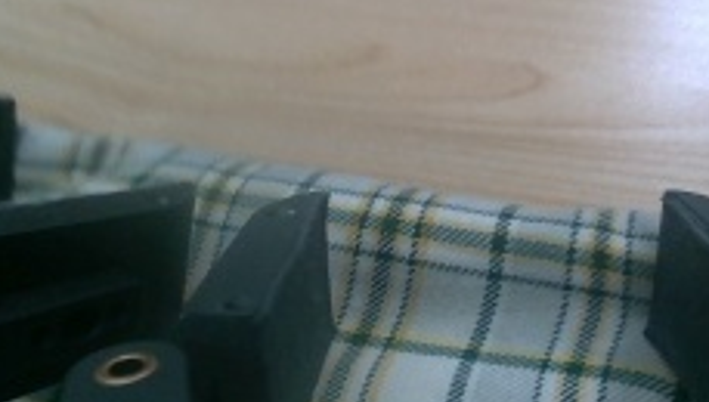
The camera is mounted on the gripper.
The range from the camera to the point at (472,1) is 7 inches.
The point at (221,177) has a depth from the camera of 5 inches.
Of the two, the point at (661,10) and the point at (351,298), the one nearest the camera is the point at (351,298).
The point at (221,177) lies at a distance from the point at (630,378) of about 3 inches.
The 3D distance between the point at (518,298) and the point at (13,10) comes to 7 inches.
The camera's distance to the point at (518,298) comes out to 5 inches.
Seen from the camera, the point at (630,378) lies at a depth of 3 inches.
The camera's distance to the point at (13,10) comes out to 8 inches.
